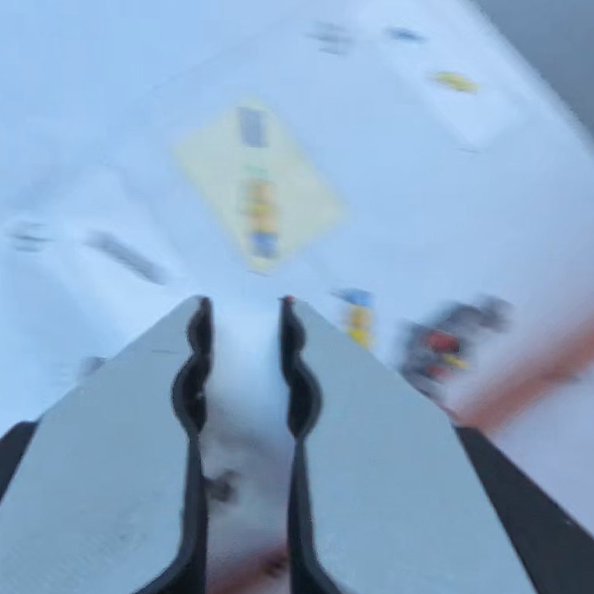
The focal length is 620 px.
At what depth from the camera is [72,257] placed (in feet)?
0.502

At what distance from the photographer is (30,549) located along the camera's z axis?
6.9cm

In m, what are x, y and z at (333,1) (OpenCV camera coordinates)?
(0.008, -0.076, 0.175)

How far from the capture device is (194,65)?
0.171 metres

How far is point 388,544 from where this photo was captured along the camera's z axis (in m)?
0.074

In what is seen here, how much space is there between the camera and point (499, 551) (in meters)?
0.074

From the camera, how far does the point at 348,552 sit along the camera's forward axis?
7.2cm

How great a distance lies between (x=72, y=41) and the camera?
174 millimetres

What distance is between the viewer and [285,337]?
128 mm

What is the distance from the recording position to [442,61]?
0.167m

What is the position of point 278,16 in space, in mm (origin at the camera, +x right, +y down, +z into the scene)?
(-6, -73, 174)
